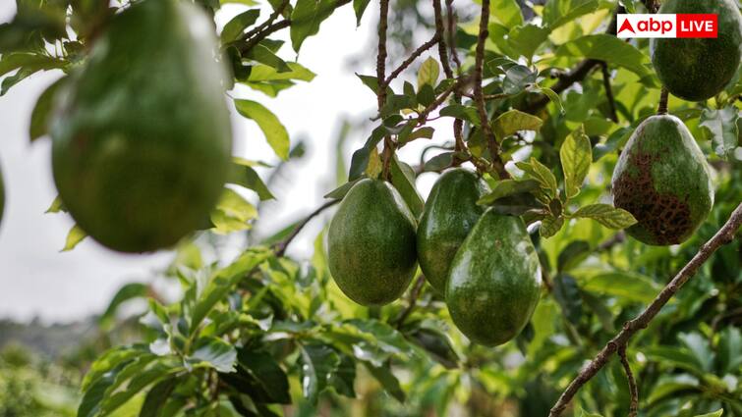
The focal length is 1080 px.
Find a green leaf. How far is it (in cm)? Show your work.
Location: (607, 52)
Edge pixels: (562, 44), (648, 62)
Apparent span = √((648 − 562)² + (62 − 44)²) = 88 px
Actual span ≈ 9.5 cm
Distance from the camera = focal length × actual span ÷ apparent span = 1080 × 9.5 ÷ 88 = 116.6 cm
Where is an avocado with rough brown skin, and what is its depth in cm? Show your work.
Location: (662, 182)
Edge pixels: (657, 116), (667, 244)
Apparent span = √((667 − 657)² + (244 − 116)²) = 128 px
Actual span ≈ 12.0 cm
Distance from the camera = focal length × actual span ÷ apparent span = 1080 × 12.0 ÷ 128 = 101.2 cm
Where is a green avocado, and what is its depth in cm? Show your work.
Location: (493, 281)
Edge pixels: (485, 344), (504, 215)
Apparent span = √((504 − 485)² + (344 − 215)²) = 130 px
Actual span ≈ 11.0 cm
Distance from the camera = focal length × actual span ÷ apparent span = 1080 × 11.0 ÷ 130 = 91.4 cm
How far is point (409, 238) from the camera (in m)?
0.990
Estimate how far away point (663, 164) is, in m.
1.002
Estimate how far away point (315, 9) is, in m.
1.009
